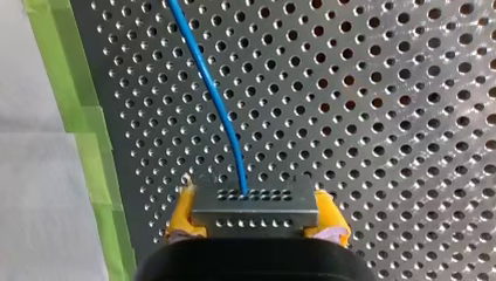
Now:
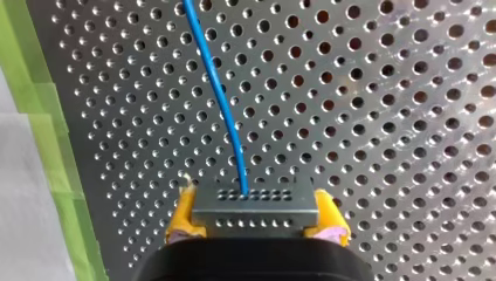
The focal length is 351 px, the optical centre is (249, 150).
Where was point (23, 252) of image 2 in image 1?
[60, 259]
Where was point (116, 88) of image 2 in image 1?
[157, 111]
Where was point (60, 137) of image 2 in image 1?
[103, 154]
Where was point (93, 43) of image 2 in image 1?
[139, 72]
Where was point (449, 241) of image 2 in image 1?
[456, 248]
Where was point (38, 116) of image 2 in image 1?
[83, 135]
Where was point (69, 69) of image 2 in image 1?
[116, 94]
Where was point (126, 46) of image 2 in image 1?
[169, 75]
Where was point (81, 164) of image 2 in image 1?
[121, 178]
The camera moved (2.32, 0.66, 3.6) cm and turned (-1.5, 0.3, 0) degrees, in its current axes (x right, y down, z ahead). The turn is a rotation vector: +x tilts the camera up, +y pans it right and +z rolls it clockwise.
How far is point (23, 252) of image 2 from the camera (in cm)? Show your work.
In image 1: (60, 259)
Lens distortion: small
With the camera's turn undone = (60, 259) rotated by (1.5, -0.3, 0) degrees = (59, 249)
Parallax in x = 59 − 23 = 36 px
Pixels from centre = 59 − 249 = -190 px
Depth = (focal length × move right − pixels from centre × move ahead) / parallax = (351 × 2.32 − (-190) × 3.6) / 36 = (814.32 − (-684)) / 36 = 1498.32 / 36 = 41.6 cm
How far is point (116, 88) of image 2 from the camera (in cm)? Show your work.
In image 1: (157, 111)
Lens distortion: small
With the camera's turn undone = (157, 111) rotated by (1.5, -0.3, 0) degrees = (155, 102)
Parallax in x = 155 − 116 = 39 px
Pixels from centre = 155 − 249 = -94 px
Depth = (focal length × move right − pixels from centre × move ahead) / parallax = (351 × 2.32 − (-94) × 3.6) / 39 = (814.32 − (-338.4)) / 39 = 1152.72 / 39 = 29.6 cm
